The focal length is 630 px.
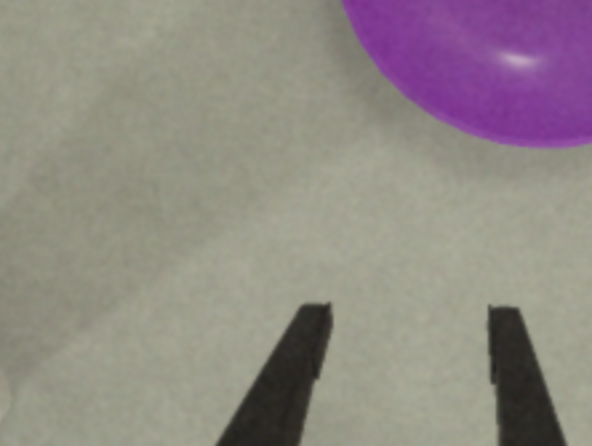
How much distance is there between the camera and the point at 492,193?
0.259 meters

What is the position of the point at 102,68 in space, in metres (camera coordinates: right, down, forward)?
(-0.092, -0.069, 0.280)

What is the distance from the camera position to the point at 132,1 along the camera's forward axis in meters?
0.260

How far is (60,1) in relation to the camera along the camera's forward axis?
10.59 inches

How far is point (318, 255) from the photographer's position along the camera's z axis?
0.297 metres

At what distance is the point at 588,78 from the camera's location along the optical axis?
212mm

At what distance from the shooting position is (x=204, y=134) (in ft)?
0.925

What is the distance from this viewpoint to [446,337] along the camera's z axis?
30.3 centimetres

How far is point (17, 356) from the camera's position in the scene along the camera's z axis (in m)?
0.404

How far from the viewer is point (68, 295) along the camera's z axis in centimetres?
35.8
